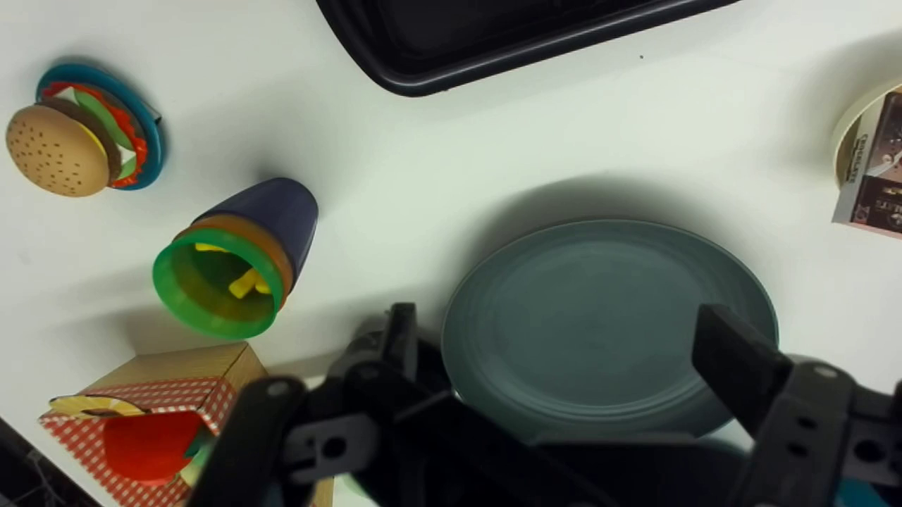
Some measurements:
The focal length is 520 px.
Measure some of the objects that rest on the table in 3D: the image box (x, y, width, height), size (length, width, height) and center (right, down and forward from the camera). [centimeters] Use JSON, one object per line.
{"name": "purple plastic cup", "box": [194, 177, 125, 114], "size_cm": [7.1, 2.6, 7.0], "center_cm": [-12.1, -3.4, 37.1]}
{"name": "blue plate", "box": [36, 63, 128, 127], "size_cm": [9.7, 5.8, 1.5], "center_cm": [-24.8, -9.9, 38.2]}

